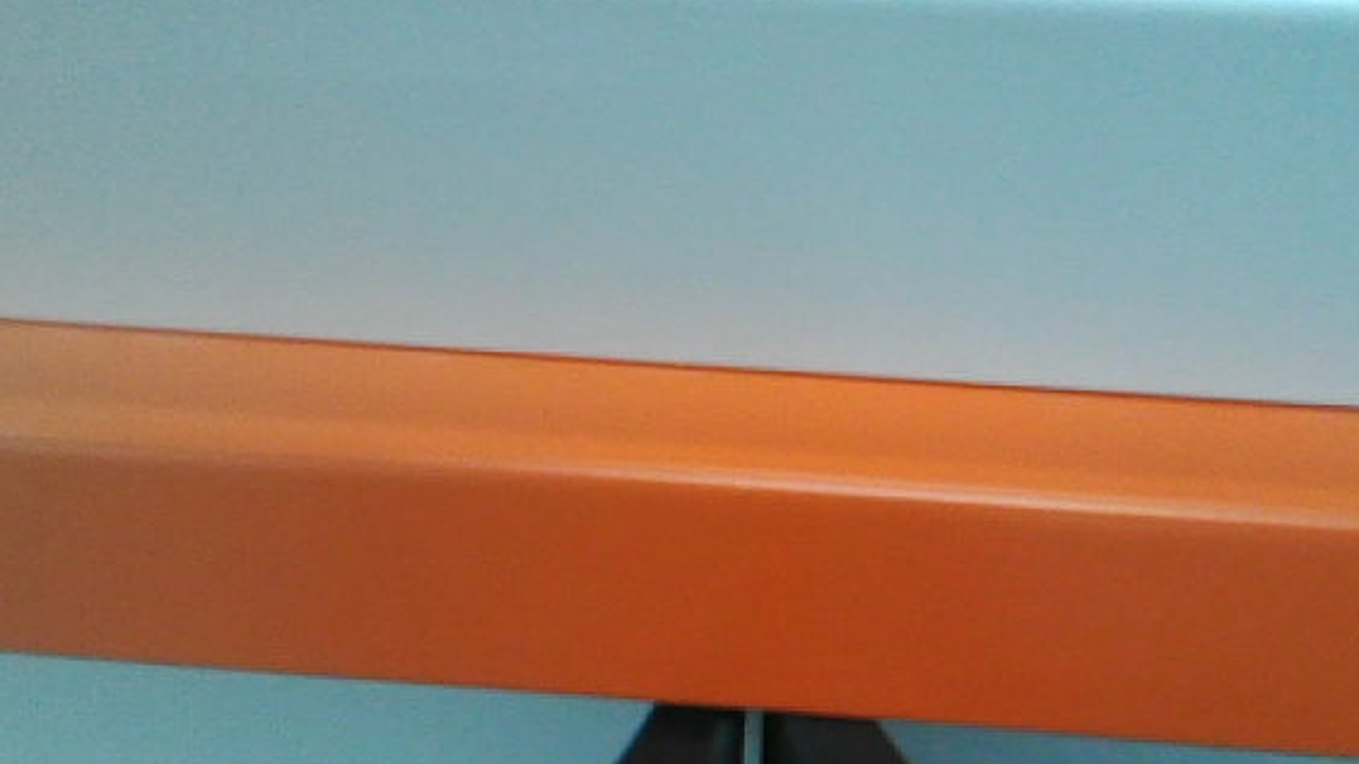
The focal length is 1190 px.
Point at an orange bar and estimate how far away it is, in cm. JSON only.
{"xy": [1119, 565], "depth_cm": 9.3}
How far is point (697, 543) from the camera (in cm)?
9.5
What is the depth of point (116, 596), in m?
0.101
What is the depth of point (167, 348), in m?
0.114
